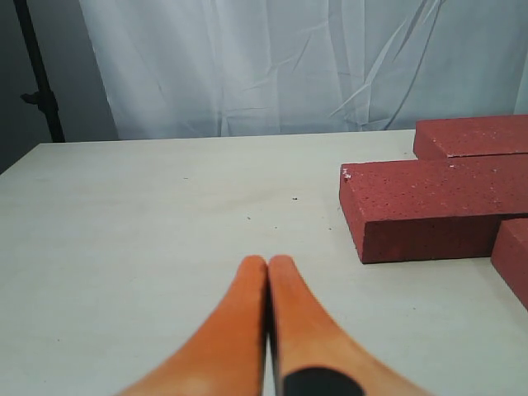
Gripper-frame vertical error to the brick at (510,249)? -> 11.3 centimeters down.
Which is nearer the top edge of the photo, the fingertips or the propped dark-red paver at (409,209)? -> The propped dark-red paver at (409,209).
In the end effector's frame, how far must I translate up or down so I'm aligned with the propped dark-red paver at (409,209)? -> 9.2 centimeters down.
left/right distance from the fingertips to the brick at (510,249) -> 21.7 centimeters right.
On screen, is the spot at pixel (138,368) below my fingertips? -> Yes.
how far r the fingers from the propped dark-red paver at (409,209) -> 30.4 centimeters.
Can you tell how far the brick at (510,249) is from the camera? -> 36.3 centimeters.
